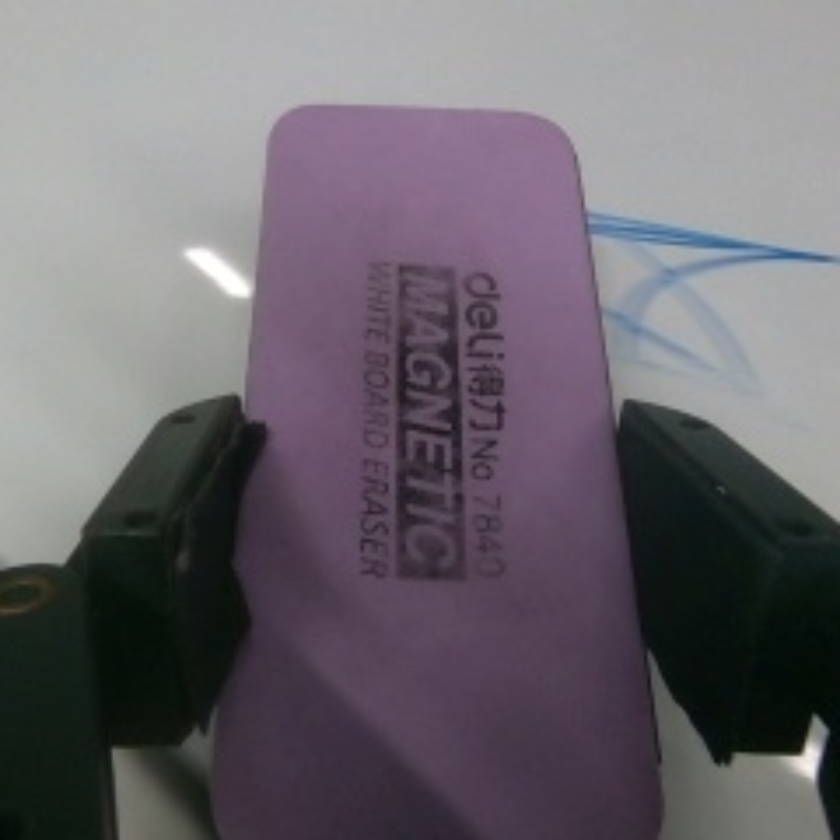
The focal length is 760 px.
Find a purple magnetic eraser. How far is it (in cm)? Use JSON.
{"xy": [439, 708], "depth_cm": 7.8}
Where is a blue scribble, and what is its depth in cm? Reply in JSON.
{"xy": [645, 236], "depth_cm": 15.2}
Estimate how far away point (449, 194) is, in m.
0.103
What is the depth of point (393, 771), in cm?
7.6
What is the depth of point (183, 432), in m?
0.086
